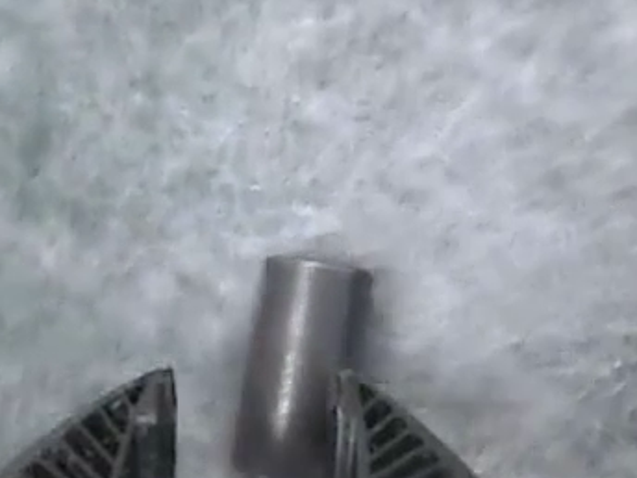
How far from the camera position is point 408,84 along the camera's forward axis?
147mm

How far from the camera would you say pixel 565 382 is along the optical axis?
146 millimetres

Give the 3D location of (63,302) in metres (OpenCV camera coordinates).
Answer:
(-0.044, 0.011, 0.142)

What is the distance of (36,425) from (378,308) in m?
0.062

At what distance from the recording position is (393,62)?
0.483 feet

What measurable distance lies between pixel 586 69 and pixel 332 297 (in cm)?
5.9

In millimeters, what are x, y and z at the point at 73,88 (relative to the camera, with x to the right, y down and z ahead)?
(-43, -26, 144)

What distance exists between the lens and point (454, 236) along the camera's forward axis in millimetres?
146

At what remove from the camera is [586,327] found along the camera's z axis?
0.147 metres

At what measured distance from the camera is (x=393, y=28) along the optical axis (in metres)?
0.147

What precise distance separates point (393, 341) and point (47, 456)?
0.208 feet

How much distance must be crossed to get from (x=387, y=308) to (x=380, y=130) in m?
0.031

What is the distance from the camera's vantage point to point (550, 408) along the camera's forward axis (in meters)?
0.146

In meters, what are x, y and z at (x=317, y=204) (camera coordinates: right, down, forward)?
(0.000, -0.006, 0.145)

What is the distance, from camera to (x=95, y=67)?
0.473 feet

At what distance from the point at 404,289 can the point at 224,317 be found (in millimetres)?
31

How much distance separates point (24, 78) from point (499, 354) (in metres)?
0.095

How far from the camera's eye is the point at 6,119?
14.3 centimetres
